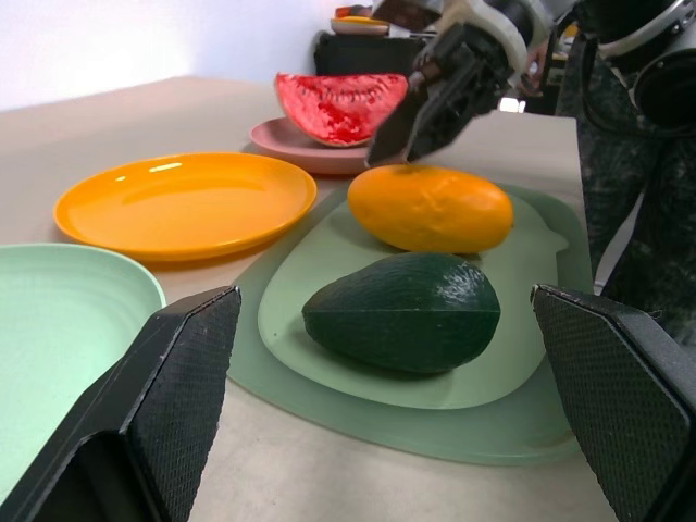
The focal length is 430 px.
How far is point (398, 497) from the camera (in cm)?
15.1
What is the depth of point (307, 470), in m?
0.159
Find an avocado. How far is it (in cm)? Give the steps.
Position in the image: (419, 312)
Opposite edges: (302, 313), (499, 313)
Apparent size = 499 - 302 = 197 px
True size ≈ 8.6 cm
Distance from the camera = focal length · true size / apparent size = 430 · 8.6 / 197 = 18.8 cm
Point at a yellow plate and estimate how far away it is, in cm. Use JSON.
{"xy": [187, 207], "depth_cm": 34.4}
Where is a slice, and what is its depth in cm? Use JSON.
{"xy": [339, 111], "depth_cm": 47.8}
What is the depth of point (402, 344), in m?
0.173
